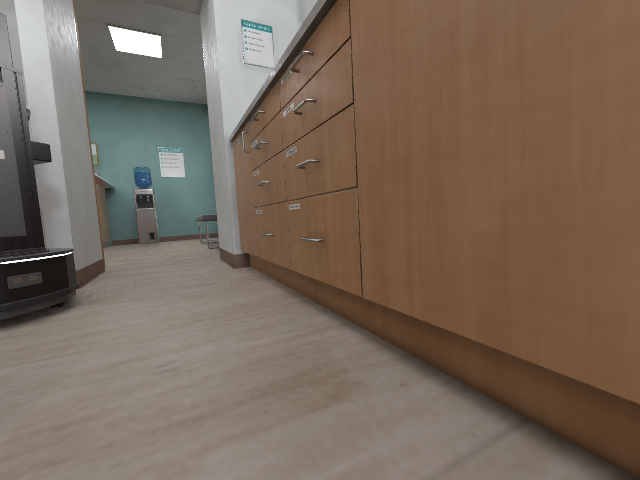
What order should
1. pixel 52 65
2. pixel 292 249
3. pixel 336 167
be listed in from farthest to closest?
pixel 52 65
pixel 292 249
pixel 336 167

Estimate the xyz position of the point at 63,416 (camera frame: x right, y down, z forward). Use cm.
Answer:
(-46.4, 31.9, 52.9)

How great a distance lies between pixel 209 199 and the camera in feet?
20.126

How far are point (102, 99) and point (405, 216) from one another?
6671 millimetres

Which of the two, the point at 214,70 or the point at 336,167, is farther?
the point at 214,70

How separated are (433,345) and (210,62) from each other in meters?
2.487

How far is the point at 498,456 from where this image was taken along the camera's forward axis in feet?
1.291

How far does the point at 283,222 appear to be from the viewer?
121.6 cm

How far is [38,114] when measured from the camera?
5.099ft

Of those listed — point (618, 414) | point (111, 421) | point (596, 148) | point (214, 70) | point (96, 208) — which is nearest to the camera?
point (596, 148)

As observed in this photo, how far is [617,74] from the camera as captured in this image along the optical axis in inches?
11.55

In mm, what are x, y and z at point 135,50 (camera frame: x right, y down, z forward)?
(-2531, -2600, 4015)

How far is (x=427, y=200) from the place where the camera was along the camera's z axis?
524mm

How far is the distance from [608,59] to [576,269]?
221 millimetres

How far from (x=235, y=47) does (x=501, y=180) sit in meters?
2.160

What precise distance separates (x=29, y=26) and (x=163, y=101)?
4695 millimetres

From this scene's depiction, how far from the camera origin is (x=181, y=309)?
114.9cm

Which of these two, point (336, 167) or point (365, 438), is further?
point (336, 167)

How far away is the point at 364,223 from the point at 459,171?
0.275 m

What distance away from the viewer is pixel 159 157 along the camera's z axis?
5.685 metres

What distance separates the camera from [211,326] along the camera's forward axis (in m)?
0.944

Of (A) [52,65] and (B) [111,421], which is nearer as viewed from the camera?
(B) [111,421]

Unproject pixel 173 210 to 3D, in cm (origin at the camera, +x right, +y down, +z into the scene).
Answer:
(-292.4, -58.9, 584.3)
